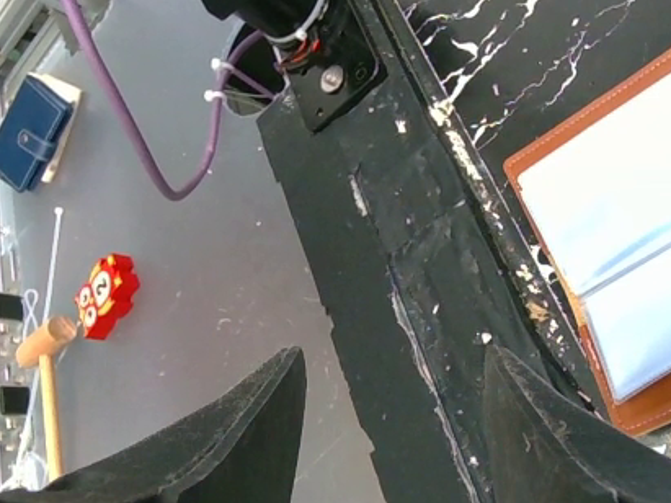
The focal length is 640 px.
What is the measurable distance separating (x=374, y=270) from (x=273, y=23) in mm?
190

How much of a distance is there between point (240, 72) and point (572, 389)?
36.6 centimetres

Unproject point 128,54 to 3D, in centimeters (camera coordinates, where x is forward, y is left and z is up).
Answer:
(66.9, 20.5, 19.6)

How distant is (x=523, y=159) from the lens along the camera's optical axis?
331 mm

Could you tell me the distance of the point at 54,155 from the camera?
71.8 cm

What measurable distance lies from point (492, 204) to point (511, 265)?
0.037 m

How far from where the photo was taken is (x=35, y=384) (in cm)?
65.5

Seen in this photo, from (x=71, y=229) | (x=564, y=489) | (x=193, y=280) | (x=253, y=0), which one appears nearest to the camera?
(x=564, y=489)

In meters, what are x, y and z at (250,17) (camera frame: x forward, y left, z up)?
(0.446, 0.056, 0.158)

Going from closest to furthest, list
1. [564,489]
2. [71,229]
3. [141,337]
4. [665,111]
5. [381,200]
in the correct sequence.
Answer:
[564,489]
[665,111]
[381,200]
[141,337]
[71,229]

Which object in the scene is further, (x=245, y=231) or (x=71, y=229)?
(x=71, y=229)

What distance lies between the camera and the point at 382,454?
14.15 inches

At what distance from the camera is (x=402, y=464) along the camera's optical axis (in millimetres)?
349

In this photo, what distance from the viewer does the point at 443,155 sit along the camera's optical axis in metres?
0.379

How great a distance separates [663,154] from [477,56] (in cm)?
13.4

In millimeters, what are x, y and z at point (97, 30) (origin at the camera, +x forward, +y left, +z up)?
(731, 257, 240)

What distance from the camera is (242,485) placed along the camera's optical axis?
89 mm

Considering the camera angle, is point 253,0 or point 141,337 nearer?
point 253,0

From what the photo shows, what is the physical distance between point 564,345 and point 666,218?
0.256 feet

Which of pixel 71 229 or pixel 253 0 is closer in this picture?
pixel 253 0

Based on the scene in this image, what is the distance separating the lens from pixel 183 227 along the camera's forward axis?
54.1 cm

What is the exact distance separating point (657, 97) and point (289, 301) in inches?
10.11

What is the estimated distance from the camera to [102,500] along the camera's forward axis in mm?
63
